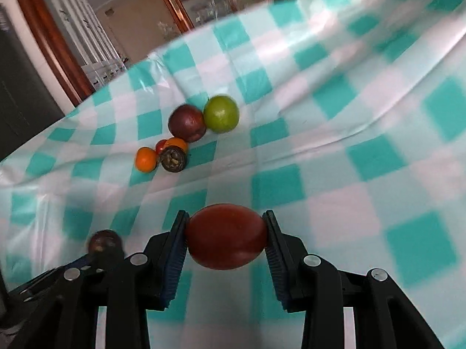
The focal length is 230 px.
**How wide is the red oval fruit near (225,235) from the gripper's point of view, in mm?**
39 millimeters

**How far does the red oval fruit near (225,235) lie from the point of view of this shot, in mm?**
99 millimeters

